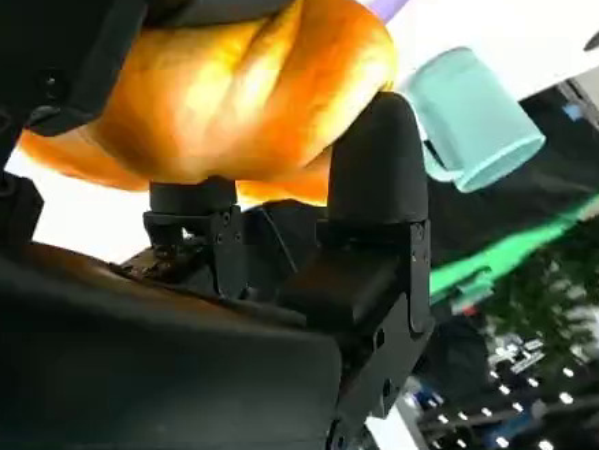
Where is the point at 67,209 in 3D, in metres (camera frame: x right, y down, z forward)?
(-0.151, -0.010, 0.365)

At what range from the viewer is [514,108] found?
15.54 inches

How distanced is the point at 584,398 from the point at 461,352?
1.912m

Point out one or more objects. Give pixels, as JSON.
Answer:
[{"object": "bread", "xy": [219, 97]}]

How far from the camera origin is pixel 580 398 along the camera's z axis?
4.227 meters

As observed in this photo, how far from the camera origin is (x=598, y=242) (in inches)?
153.96

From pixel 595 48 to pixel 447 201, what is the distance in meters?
0.380

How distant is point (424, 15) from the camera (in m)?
0.343

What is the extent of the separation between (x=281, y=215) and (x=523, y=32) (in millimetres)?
494

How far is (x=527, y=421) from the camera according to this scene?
4.420 meters

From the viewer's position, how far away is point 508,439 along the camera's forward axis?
447.9 centimetres

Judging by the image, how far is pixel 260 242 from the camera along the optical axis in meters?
0.844

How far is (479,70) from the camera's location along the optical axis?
403 mm

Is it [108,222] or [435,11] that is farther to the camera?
[108,222]

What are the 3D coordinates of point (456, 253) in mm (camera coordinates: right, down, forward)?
(262, 48, 880)

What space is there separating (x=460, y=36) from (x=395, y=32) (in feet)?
0.243
